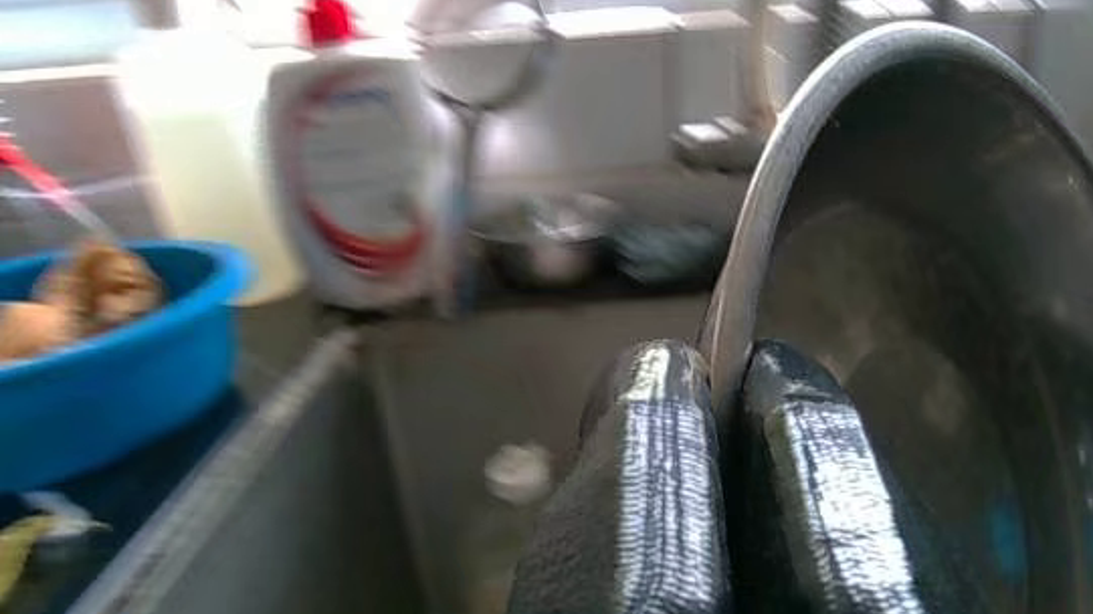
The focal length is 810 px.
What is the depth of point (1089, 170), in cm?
18.4
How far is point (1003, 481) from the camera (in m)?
0.19
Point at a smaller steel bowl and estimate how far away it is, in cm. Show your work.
Pixel: (546, 241)
Opposite edges: (481, 250), (607, 237)
Apparent span = sqrt((607 - 481)^2 + (250 - 237)^2) = 127 px
True span: about 7.0 cm
Depth = focal length * true span / apparent span = 810 * 7.0 / 127 = 44.6 cm
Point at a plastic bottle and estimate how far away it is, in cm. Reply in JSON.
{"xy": [190, 79], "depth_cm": 42.3}
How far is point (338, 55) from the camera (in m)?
0.40
